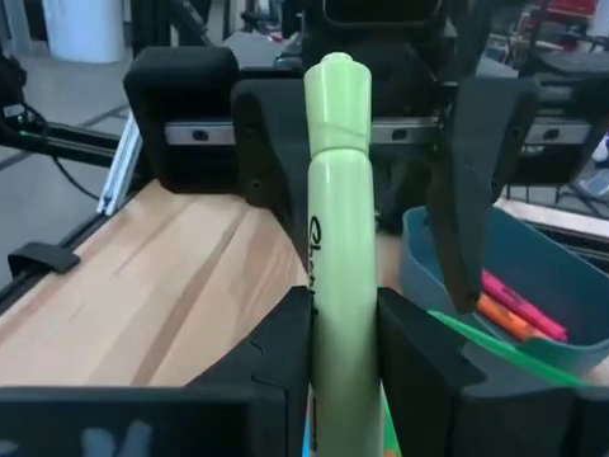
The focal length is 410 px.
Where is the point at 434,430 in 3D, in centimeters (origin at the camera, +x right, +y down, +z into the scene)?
(2.1, 3.3, 6.7)

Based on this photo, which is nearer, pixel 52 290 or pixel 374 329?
pixel 374 329

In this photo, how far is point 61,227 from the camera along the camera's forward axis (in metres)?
1.73

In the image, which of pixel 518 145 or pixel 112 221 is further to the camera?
pixel 112 221

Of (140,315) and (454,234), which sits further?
(140,315)

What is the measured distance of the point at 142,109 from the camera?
0.15 metres

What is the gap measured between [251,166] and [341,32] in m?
0.06

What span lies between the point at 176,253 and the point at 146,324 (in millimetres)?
103

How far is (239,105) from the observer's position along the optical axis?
0.14 meters

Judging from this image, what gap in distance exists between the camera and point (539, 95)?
15.0cm

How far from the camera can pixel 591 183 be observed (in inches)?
112.08

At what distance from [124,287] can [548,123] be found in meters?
0.35

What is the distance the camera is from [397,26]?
14.9 cm

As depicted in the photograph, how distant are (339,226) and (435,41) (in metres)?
0.09

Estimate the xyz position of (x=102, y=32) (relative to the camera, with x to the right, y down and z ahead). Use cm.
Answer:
(-171.4, -165.9, 345.6)

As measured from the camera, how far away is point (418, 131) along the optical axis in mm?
149

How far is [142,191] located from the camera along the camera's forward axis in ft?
1.73

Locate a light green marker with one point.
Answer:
(340, 216)
